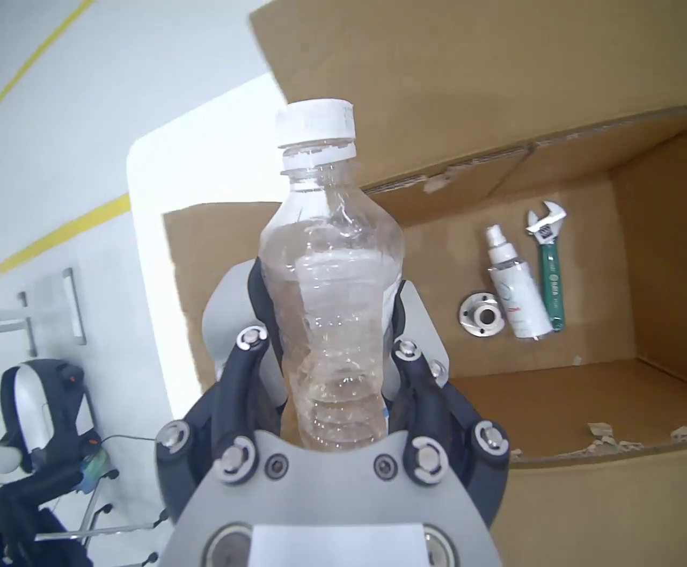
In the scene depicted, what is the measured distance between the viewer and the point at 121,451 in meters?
1.46

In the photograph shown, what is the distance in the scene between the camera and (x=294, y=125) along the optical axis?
9.0 cm

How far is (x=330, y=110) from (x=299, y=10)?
0.10 m

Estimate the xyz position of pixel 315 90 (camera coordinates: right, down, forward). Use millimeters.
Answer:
(-13, -125, 159)

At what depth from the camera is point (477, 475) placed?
64mm

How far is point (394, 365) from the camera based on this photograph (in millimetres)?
94

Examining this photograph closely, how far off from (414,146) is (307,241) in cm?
13.9

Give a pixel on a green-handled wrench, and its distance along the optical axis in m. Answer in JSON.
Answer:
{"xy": [549, 268], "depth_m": 0.290}

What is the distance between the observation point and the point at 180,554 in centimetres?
4.6

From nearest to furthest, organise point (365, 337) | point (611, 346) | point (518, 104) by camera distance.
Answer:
point (365, 337)
point (518, 104)
point (611, 346)

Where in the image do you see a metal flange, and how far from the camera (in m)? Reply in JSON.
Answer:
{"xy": [481, 319], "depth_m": 0.312}

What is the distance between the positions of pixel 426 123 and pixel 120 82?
6.340 ft

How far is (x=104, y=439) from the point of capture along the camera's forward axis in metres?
1.50

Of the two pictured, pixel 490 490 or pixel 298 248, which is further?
pixel 298 248

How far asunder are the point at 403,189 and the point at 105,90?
6.613 ft

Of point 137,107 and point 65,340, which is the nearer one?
point 137,107

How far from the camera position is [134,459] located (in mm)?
1430

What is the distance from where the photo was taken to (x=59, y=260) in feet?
4.95

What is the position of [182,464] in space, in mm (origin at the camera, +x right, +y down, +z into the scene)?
(-39, 45, 63)

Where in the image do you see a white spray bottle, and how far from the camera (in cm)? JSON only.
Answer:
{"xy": [516, 290], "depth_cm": 28.5}
